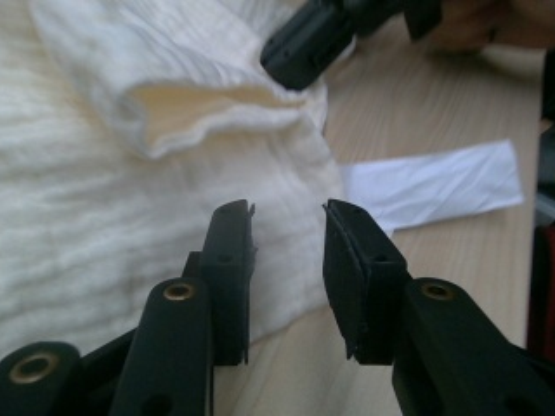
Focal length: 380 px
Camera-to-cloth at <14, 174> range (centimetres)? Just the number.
10.3
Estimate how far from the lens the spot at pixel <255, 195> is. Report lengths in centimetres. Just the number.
11.8
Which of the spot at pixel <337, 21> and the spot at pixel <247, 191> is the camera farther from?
spot at pixel <337, 21>
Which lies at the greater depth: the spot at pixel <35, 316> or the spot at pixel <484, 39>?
spot at pixel <484, 39>
